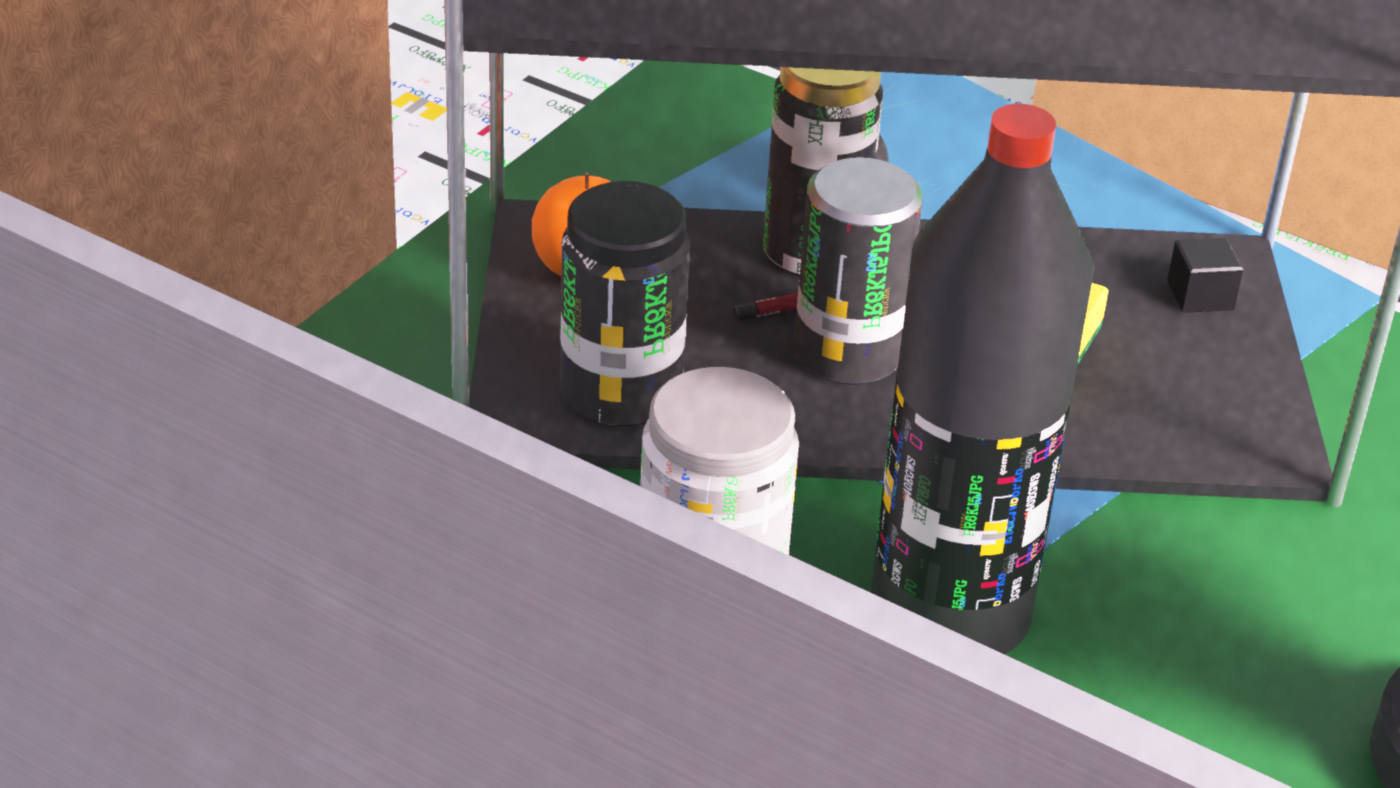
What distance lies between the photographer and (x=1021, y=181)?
1165 mm

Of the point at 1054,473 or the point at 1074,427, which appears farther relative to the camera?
the point at 1074,427

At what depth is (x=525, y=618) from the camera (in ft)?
3.55

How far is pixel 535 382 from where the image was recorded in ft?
4.84

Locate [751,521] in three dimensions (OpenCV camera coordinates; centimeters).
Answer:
(2.6, 6.4, 126.2)

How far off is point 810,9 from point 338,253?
82.7 cm

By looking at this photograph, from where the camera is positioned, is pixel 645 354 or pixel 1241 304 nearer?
pixel 645 354

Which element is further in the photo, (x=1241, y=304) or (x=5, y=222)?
(x=1241, y=304)

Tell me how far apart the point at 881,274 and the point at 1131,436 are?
17.6cm

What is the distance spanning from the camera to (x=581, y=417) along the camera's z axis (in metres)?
1.45

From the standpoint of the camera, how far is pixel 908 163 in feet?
5.54

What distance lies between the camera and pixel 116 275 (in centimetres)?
112.1

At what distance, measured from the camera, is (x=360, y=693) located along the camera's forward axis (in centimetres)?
118.5

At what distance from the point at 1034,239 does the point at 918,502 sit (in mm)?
165

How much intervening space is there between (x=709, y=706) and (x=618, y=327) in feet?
1.28

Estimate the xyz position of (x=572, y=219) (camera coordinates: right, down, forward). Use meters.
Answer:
(-0.070, -0.096, 1.381)

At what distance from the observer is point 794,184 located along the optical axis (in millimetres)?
1522
